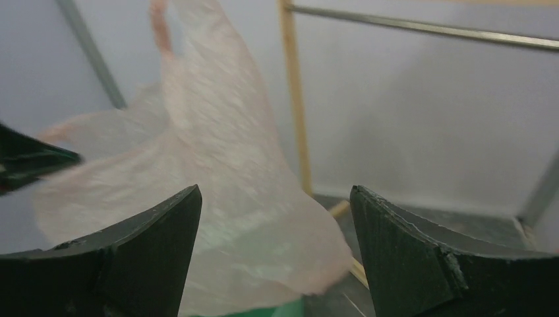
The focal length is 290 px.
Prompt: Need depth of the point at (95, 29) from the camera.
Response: 79.6 cm.

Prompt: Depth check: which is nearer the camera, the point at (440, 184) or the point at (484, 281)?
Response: The point at (484, 281).

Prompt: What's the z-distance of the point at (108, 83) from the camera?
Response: 88.4 cm.

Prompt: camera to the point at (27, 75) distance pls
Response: 69.3 cm.

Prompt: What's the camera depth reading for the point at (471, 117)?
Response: 63.1 cm.

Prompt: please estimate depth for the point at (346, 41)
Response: 61.4 cm.

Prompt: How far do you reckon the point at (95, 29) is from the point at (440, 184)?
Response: 104.6 cm.

